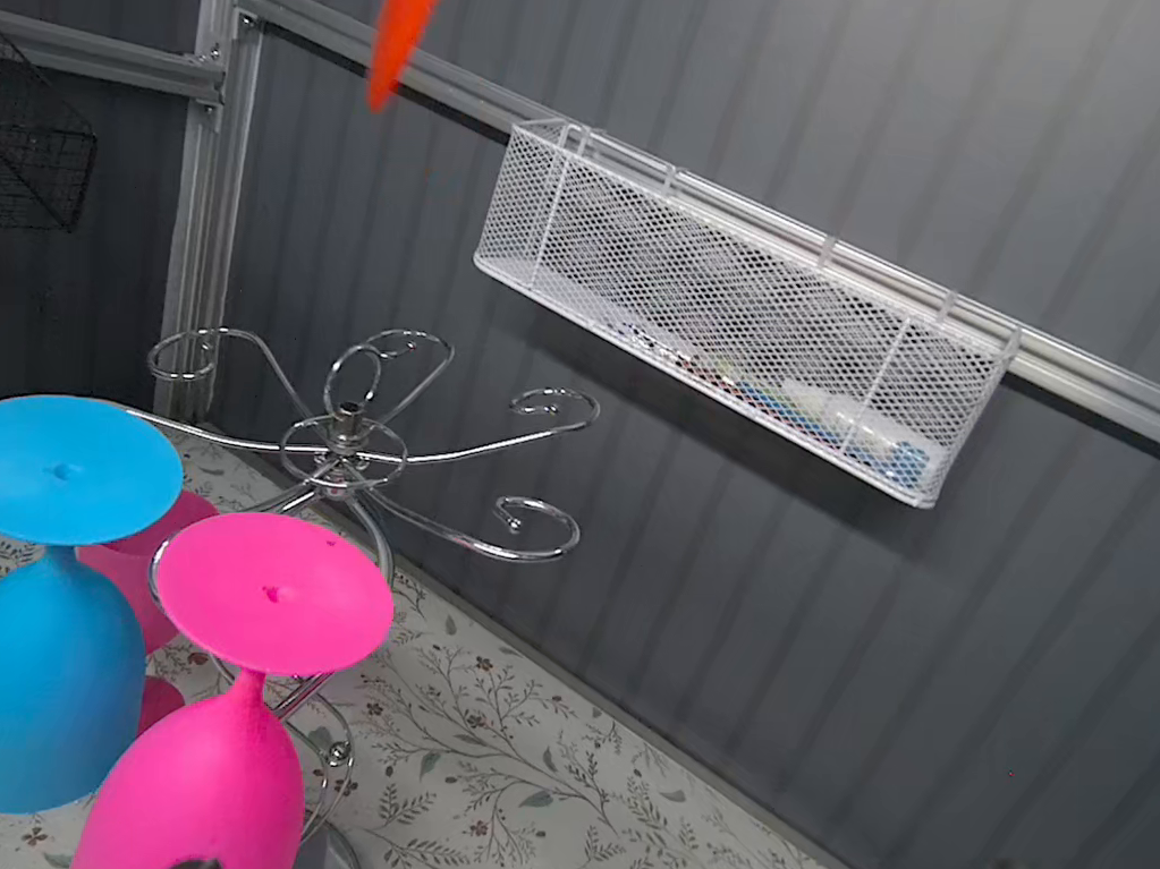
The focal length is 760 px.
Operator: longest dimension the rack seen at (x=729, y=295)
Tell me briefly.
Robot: Estimated 0.379 m.
